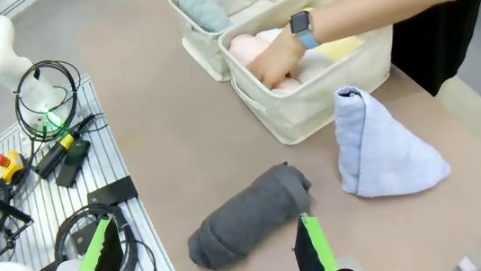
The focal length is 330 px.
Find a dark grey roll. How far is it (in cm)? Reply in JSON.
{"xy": [274, 200], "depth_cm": 46.3}
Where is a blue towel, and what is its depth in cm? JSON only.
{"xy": [384, 161], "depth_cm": 43.0}
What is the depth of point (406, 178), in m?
0.444
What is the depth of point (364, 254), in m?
0.443
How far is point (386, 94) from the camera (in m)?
0.587
